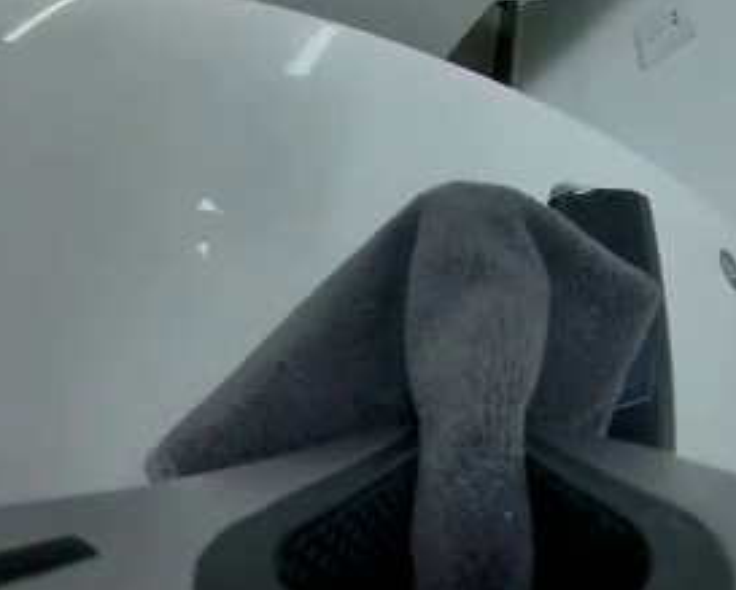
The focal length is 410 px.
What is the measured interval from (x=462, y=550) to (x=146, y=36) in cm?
18.8

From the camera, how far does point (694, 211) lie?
5.97 inches

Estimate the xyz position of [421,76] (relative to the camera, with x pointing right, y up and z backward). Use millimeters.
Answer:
(19, 86, -146)

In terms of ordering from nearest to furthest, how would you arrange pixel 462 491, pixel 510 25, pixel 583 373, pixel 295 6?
pixel 462 491, pixel 583 373, pixel 295 6, pixel 510 25

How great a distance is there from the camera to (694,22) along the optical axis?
294mm

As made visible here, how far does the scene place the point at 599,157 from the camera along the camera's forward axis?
0.150 metres

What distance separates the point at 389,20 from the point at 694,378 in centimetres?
72.4

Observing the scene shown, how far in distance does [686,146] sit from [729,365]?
29.4cm

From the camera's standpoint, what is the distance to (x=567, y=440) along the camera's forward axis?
0.085 meters

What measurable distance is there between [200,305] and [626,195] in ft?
0.492

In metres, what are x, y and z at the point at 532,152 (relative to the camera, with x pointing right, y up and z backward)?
(0.064, 0.056, -0.145)

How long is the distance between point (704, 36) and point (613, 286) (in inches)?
16.81

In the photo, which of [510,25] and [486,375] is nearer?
[486,375]

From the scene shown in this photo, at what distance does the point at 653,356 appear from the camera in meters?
0.110

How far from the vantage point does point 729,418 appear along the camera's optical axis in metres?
0.116

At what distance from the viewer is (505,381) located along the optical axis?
3.64 inches

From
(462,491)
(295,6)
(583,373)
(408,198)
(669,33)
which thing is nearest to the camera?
(462,491)

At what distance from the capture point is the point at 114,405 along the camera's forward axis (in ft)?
0.345

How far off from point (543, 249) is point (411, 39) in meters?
0.707

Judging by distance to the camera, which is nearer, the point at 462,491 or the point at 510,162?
the point at 462,491

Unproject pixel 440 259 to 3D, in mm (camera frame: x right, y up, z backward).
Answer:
(19, 9, -104)

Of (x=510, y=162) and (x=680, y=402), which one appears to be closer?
(x=680, y=402)

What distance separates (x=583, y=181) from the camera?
144 millimetres
